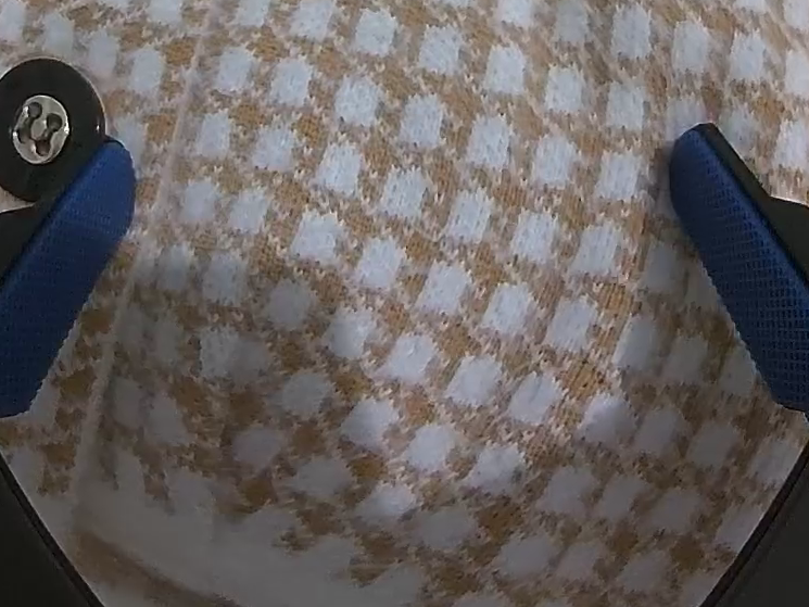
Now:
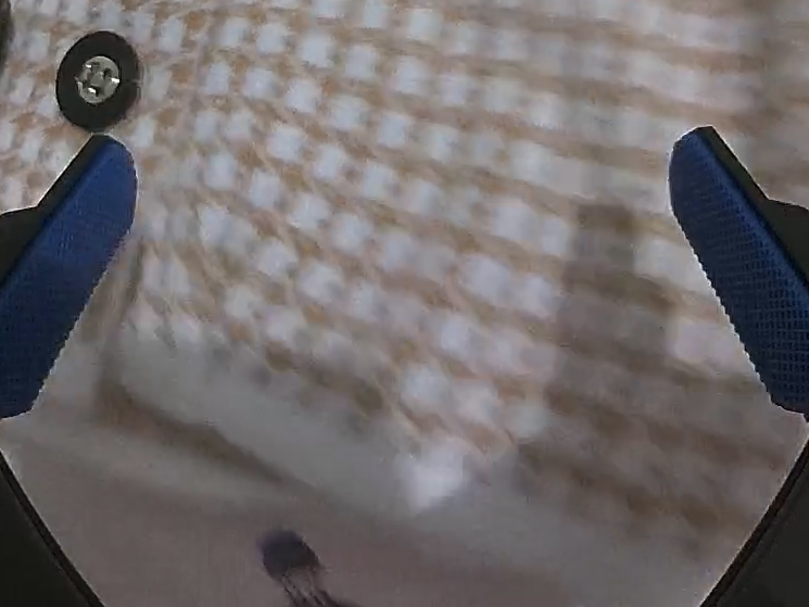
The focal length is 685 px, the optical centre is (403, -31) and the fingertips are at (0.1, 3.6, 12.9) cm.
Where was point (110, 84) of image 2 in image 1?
[57, 136]
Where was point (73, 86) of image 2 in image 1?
[5, 136]
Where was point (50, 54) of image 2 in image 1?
out of view
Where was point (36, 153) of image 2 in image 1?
out of view
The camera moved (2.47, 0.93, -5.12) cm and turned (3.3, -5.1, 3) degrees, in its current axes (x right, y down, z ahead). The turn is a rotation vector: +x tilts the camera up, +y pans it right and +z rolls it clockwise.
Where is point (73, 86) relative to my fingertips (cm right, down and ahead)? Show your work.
Same point in image 1: (5, 136)
Lens distortion: too large to triangulate
Estimated depth ≈ 16.1 cm
Right of the camera ≈ -8.6 cm
Down from the camera ≈ 3.0 cm
From the fingertips = (right, down, depth) − fingertips = (-8.6, 3.0, 16.1) − (0.1, 3.6, 12.9) = (-8.7, -0.6, 3.2) cm
Is that point where the fingertips would close? no
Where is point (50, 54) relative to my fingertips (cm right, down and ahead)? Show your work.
Same point in image 1: out of view, so can't triangulate
Estimated depth ≈ 16.9 cm
Right of the camera ≈ -9.7 cm
Down from the camera ≈ 2.4 cm
From the fingertips = (right, down, depth) − fingertips = (-9.7, 2.4, 16.9) − (0.1, 3.6, 12.9) = (-9.8, -1.2, 4.0) cm
Is that point where the fingertips would close? no
